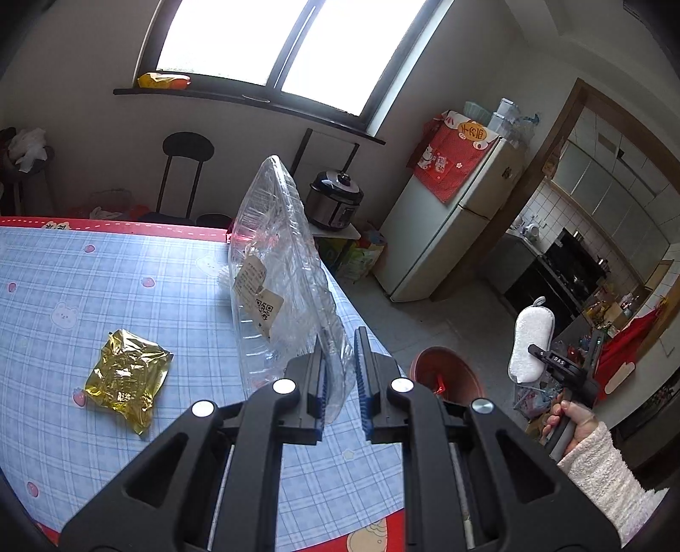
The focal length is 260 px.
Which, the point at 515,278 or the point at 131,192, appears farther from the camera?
the point at 515,278

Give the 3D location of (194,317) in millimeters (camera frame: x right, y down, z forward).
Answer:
(-248, 77, 391)

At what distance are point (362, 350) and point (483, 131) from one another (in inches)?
64.35

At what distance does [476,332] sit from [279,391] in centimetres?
249.0

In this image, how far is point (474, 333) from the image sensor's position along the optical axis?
2.122m

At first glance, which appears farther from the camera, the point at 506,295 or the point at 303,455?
the point at 506,295

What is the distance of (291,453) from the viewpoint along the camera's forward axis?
0.300 metres

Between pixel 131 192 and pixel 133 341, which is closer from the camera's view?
pixel 133 341

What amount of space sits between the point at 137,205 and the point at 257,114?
2.581 ft

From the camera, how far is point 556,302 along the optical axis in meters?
2.309

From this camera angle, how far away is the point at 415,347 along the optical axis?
1.662 metres

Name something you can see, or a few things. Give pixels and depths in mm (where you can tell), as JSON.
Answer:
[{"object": "clear plastic clamshell box", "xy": [276, 272]}, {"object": "blue checked table", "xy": [127, 280], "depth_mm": 365}, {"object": "gold foil wrapper", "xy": [125, 375]}, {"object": "black stool", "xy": [187, 170], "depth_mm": 1094}, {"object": "rice cooker", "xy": [335, 199], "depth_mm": 1251}]

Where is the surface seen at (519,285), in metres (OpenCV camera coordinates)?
(2.235, 0.162, 2.721)

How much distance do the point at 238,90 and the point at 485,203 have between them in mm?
1593

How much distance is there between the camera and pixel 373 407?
73 mm

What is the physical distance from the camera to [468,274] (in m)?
2.126

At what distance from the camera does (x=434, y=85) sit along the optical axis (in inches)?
52.04

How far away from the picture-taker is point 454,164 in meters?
1.403
